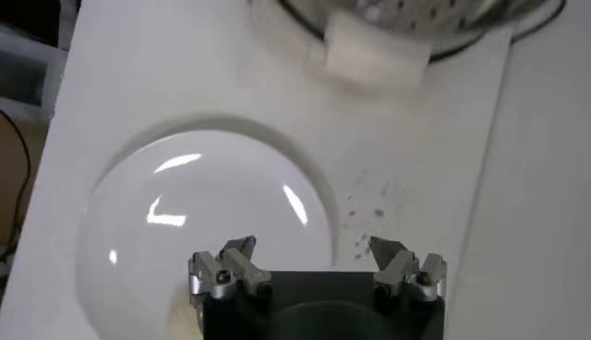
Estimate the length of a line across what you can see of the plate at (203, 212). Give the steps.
Physical size ≈ 29.5 cm
Edge pixels: (77, 266), (306, 179)
Size in pixels = √((306 - 77)² + (266 - 179)²) = 245 px
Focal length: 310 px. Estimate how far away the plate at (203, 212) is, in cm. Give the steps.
Distance from the camera = focal length · physical size / size in pixels = 310 · 29.5 / 245 = 37.3 cm
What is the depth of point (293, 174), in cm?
40.1
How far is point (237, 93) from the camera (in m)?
0.408
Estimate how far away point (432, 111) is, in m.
0.464
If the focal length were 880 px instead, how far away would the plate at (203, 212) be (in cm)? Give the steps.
Distance from the camera = focal length · physical size / size in pixels = 880 · 29.5 / 245 = 106.0 cm
